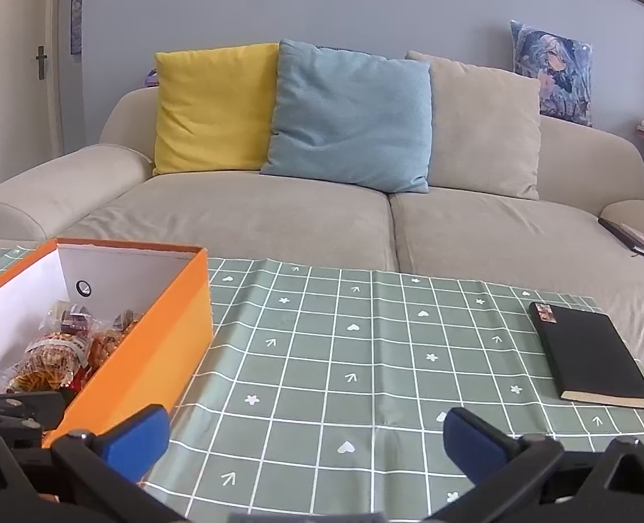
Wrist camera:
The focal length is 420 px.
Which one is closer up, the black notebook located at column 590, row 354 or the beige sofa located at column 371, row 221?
The black notebook
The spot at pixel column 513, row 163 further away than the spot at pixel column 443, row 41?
No
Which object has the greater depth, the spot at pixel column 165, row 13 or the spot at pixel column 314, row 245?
The spot at pixel column 165, row 13
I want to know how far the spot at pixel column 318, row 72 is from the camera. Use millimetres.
1090 mm
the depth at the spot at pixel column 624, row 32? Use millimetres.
1156 mm
